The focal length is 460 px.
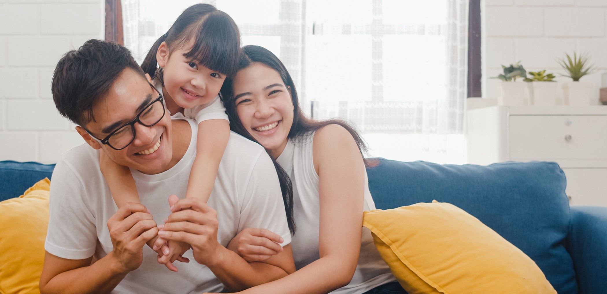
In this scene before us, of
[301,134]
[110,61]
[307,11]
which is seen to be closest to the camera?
[110,61]

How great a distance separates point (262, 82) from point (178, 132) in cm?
30

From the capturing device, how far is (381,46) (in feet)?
9.39

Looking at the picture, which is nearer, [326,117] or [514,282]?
[514,282]

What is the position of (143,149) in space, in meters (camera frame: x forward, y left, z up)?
(1.07, 0.38, -0.01)

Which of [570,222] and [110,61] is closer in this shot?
[110,61]

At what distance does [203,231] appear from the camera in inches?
41.6

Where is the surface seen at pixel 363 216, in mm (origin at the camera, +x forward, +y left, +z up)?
(1349, -177, -205)

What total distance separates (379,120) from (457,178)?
3.94 ft

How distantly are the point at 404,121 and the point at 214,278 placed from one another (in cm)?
190

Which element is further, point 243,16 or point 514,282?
point 243,16

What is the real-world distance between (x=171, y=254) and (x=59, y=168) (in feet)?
1.29

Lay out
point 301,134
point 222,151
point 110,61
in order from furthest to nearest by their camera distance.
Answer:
point 301,134 > point 222,151 > point 110,61

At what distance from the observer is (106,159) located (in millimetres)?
1148

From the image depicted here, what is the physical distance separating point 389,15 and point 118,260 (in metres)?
2.33

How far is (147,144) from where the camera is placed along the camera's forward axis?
3.47 feet

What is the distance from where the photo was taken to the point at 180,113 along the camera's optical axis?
4.74 feet

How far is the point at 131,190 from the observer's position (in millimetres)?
1121

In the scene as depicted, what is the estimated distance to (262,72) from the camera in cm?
142

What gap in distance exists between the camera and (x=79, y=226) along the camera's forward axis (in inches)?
46.9

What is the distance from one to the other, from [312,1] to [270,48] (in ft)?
1.27

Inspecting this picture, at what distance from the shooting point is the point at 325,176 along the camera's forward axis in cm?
134

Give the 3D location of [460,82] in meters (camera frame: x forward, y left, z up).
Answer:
(2.89, -0.99, 0.41)
